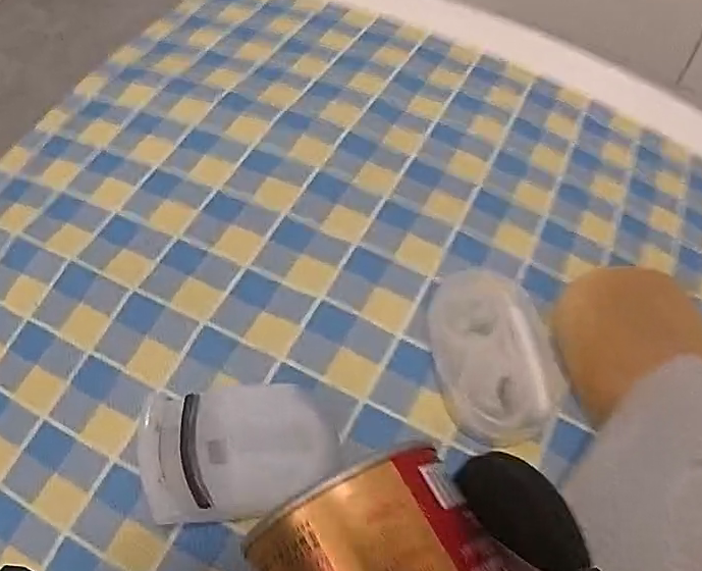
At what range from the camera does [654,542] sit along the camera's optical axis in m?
0.144

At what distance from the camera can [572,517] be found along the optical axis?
128mm

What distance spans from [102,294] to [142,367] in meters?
0.034

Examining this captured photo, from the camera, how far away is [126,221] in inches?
8.84

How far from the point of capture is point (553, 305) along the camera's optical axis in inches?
8.66

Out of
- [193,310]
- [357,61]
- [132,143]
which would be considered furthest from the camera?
[357,61]

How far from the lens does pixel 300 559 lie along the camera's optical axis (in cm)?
12.2

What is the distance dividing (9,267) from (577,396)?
0.207 m

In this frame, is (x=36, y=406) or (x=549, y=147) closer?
(x=36, y=406)

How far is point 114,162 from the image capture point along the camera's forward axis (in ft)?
0.793

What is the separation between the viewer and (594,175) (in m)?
0.262

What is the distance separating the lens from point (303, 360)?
0.198 metres

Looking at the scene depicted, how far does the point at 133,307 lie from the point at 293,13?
0.633 feet

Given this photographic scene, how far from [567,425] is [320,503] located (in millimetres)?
103

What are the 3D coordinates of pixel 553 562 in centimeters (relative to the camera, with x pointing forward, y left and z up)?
(12.4, -4.6, -5.9)

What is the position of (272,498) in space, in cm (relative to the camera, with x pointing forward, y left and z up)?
(16.2, 2.1, -5.8)

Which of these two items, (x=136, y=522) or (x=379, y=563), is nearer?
(x=379, y=563)

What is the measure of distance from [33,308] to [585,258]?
20.7cm

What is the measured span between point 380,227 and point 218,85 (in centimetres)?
10.8

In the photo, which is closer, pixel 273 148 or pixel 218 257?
pixel 218 257

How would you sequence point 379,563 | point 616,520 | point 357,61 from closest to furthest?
1. point 379,563
2. point 616,520
3. point 357,61

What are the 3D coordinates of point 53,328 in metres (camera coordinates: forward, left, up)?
(0.197, 0.101, -0.012)

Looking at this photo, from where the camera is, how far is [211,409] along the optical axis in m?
0.168
